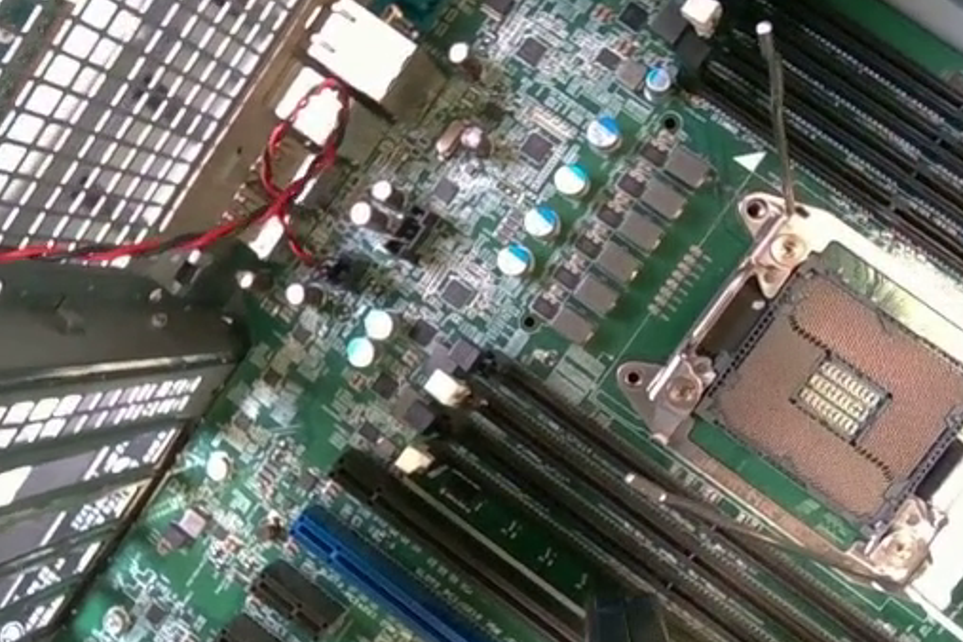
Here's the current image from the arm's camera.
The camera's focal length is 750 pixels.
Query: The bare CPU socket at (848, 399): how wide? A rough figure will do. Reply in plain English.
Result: Edge to edge, the bare CPU socket at (848, 399) spans 6cm.
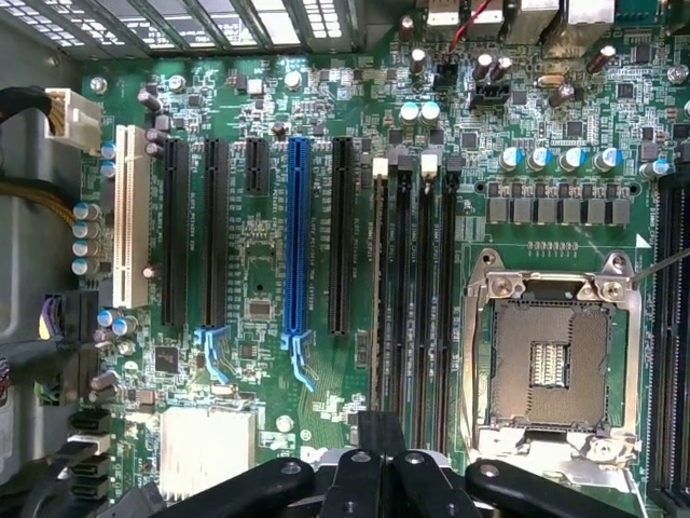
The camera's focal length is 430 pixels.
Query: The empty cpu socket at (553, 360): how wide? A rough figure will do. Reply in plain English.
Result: Edge to edge, the empty cpu socket at (553, 360) spans 5cm.
